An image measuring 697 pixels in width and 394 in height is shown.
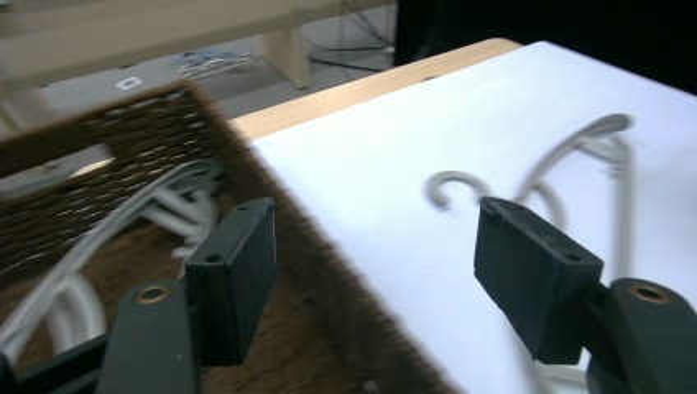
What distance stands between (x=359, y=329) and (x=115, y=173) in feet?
0.88

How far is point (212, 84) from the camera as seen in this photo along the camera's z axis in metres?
1.96

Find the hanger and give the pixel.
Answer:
(564, 148)

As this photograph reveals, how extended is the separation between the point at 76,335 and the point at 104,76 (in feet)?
7.47

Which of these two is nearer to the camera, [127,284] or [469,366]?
[469,366]

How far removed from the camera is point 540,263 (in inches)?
3.00

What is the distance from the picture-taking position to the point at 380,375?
195 mm

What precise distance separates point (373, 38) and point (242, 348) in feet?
7.39

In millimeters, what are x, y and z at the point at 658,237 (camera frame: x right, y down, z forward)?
(299, 39, 341)

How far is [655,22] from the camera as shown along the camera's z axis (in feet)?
2.67

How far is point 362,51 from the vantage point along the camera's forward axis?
208.4cm

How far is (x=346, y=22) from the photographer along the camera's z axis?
2032 mm

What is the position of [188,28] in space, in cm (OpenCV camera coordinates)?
(-64.7, -68.1, 142.9)

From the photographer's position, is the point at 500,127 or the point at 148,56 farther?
the point at 148,56

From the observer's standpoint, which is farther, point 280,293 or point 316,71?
point 316,71

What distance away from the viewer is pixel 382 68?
1.95m

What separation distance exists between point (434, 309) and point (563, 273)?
234 millimetres

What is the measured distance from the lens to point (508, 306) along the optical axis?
8.8 cm
